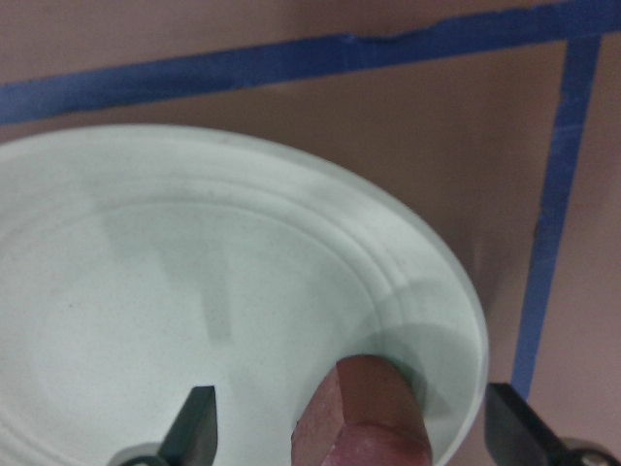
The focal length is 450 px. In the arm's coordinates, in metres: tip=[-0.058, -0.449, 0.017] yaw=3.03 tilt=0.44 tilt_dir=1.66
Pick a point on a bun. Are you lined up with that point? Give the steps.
Bun: pixel (364, 413)
Spot straight below the gripper: (347, 395)
Offset right in the image ≈ 0.002 m
Offset up in the image ≈ 0.009 m (as if seen from straight overhead; perspective puts the point's pixel below the landing spot)
Image right, in the arm's axes = (cos(yaw), sin(yaw)) = (cos(3.03), sin(3.03)) = (-0.994, 0.111)
Image up, in the arm's axes = (-sin(yaw), cos(yaw)) = (-0.111, -0.994)
Move = offset right · image right + offset up · image up = 0.002 · (-0.994, 0.111) + 0.009 · (-0.111, -0.994) = (-0.003, -0.009) m
New position = tip + move = (-0.058, -0.449) + (-0.003, -0.009) = (-0.061, -0.458) m
Distance to move = √((-0.003)² + (-0.009)²) = 0.009 m
Lined up (within 0.02 m)? 0.009 < 0.02, so yes
